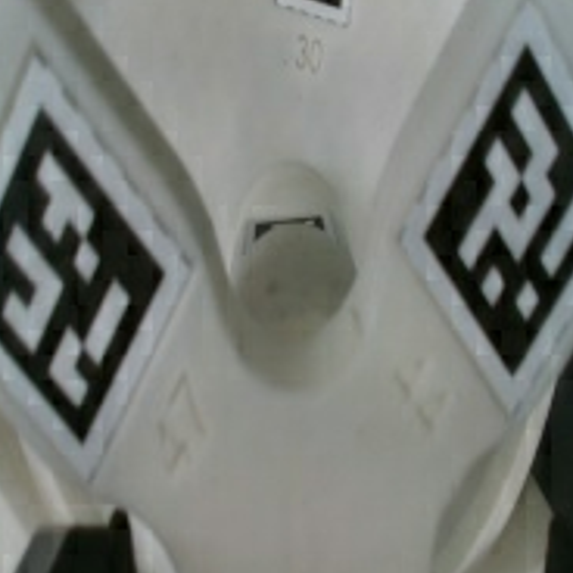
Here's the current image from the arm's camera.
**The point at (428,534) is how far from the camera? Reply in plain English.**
Roughly 8.1 centimetres.

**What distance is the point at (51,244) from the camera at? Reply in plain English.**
The depth is 7.1 centimetres.

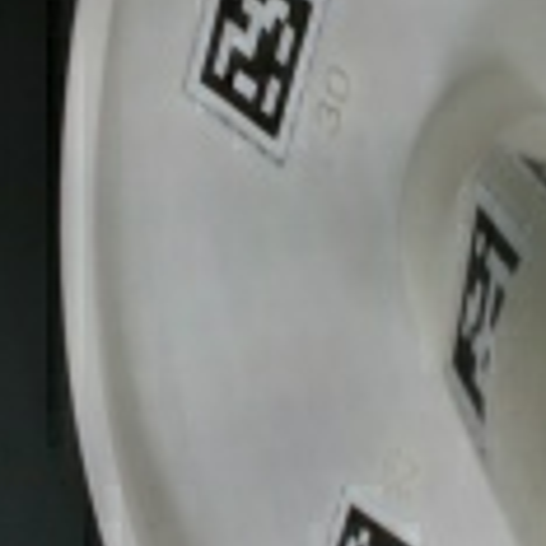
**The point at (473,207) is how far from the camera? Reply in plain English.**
Roughly 15.1 centimetres.

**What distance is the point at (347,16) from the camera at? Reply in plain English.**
The depth is 17.1 centimetres.

